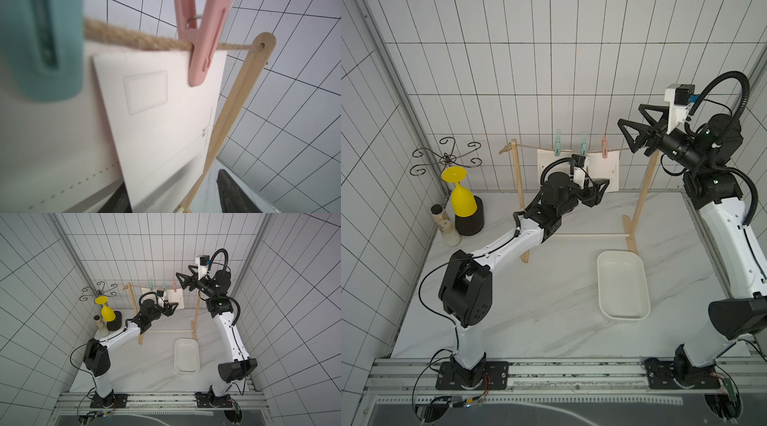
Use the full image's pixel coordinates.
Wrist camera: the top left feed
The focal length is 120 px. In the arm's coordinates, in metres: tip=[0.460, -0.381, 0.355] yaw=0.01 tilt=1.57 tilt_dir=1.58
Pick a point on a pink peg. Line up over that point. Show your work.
Pink peg: at (201, 55)
Spot straight below the gripper: (175, 174)
Offset right in the picture ≈ -0.009 m, ignoring height (the point only appears right of the landing spot because of the viewpoint)
Offset up in the picture ≈ 0.005 m
Picture right, in the arm's axes = (cos(yaw), sin(yaw)) = (cos(0.01), sin(0.01)) = (1.000, 0.010)
Picture up, in the arm's axes = (-sin(yaw), cos(yaw)) = (-0.010, 1.000)
Move = offset right * picture right + offset up * picture up = -0.009 * (1.000, 0.010) + 0.005 * (-0.010, 1.000) = (-0.009, 0.005) m
Target = tip + move = (0.460, -0.381) + (-0.009, 0.005) = (0.451, -0.376) m
Length of the move = sqrt((-0.009)^2 + 0.005^2) = 0.010 m
Lined up before the move (within 0.02 m)? 0.010 < 0.02, so yes
